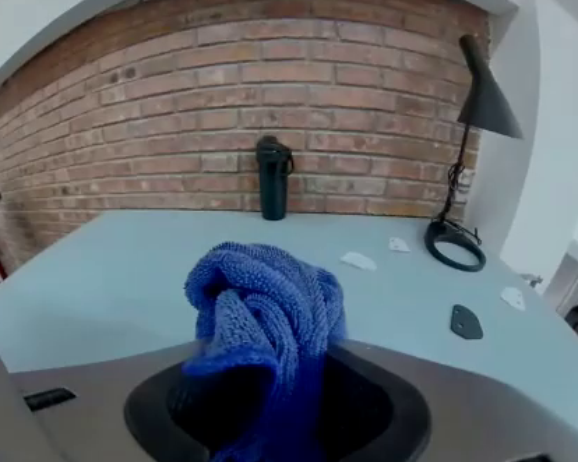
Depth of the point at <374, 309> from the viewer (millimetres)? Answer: Close to 298 mm.
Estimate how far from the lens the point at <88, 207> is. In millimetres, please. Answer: Its depth is about 645 mm.
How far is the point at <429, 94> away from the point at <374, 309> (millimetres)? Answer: About 573 mm.
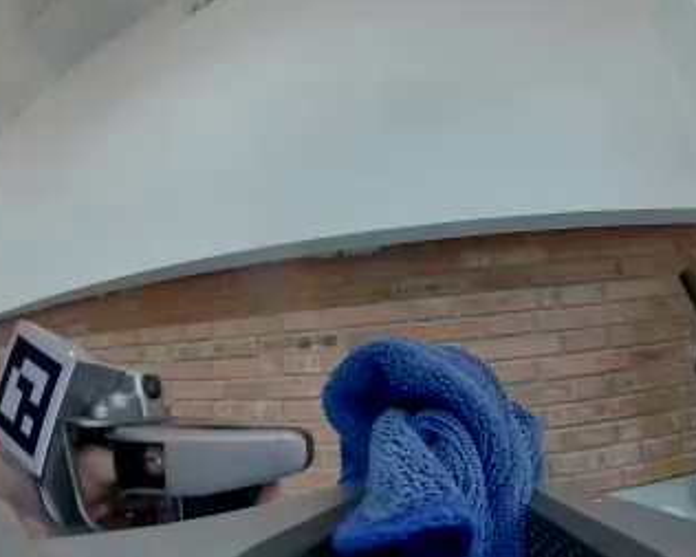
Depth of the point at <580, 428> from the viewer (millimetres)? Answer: Close to 594 mm.
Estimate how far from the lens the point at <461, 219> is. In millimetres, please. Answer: Its depth is about 703 mm.
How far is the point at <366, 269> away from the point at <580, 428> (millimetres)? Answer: About 678 mm.
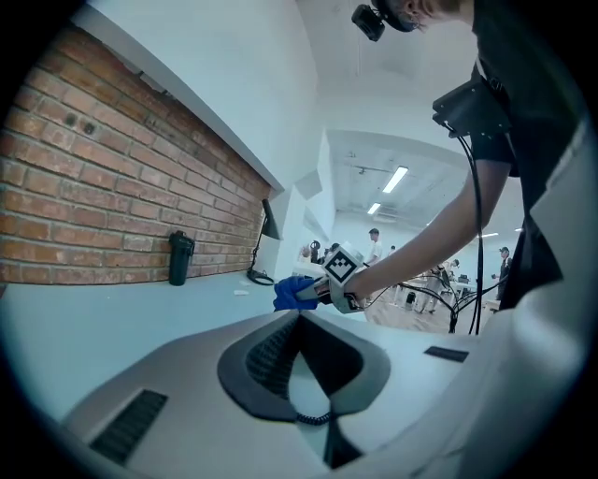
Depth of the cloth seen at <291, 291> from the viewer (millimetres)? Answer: Close to 362 mm.
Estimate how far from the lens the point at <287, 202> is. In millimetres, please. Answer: Its depth is about 1075 mm.
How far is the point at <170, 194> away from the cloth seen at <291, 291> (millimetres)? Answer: About 576 mm.
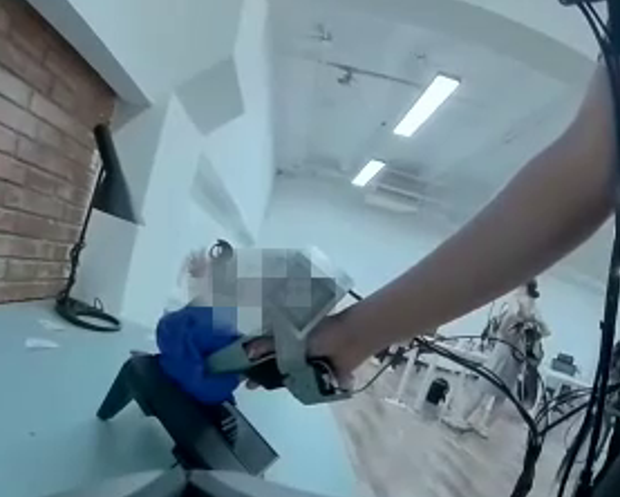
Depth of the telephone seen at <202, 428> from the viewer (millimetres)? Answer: Close to 316 mm.
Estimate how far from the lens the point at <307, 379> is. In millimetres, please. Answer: Its depth is about 351 mm.
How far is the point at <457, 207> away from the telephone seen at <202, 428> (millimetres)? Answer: About 6495 mm.
